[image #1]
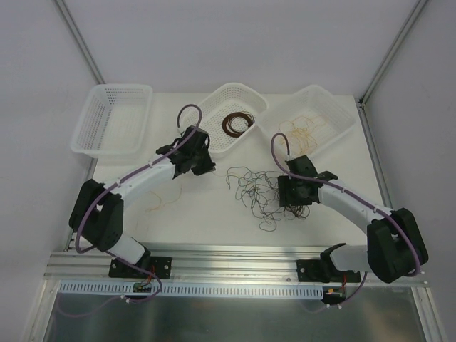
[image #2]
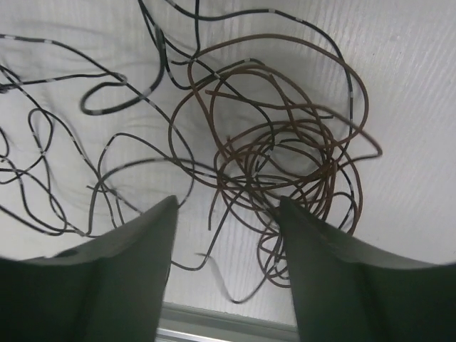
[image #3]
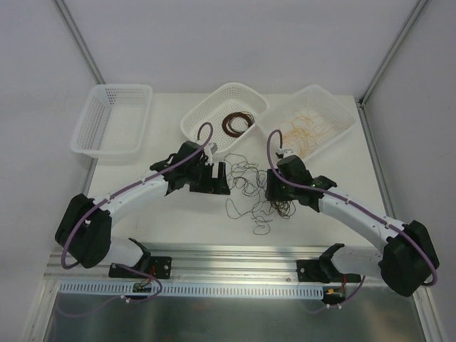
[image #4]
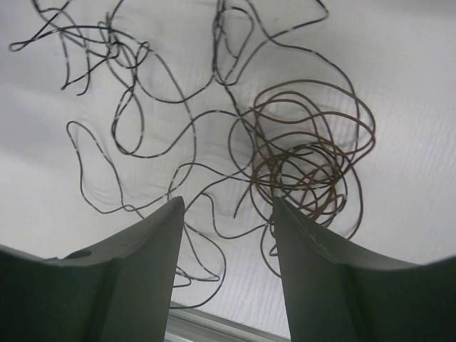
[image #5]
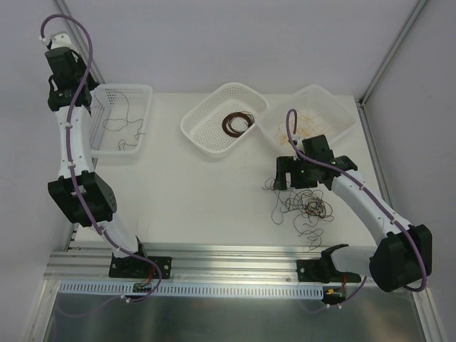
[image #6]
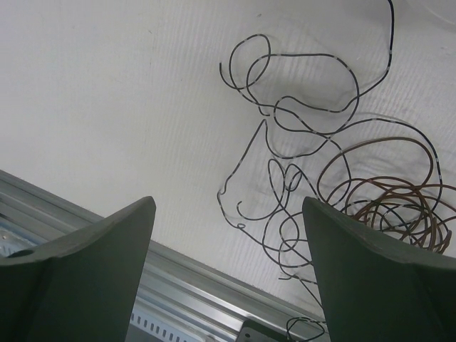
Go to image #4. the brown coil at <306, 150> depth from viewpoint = 20.7 centimetres
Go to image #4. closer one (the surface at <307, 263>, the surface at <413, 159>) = The surface at <307, 263>
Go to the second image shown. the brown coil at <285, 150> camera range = 15.5 centimetres
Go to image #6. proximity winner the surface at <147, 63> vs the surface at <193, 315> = The surface at <147, 63>
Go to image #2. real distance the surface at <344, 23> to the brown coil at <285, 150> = 6.6 centimetres
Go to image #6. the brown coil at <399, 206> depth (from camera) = 22.9 centimetres
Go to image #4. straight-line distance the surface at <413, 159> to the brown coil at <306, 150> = 7.3 centimetres
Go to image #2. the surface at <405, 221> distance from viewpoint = 16.9 centimetres
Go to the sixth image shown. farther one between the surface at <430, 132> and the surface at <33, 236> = The surface at <33, 236>
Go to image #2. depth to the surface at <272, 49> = 13.2 centimetres
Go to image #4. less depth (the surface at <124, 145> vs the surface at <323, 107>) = The surface at <323, 107>
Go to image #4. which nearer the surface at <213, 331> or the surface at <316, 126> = The surface at <316, 126>
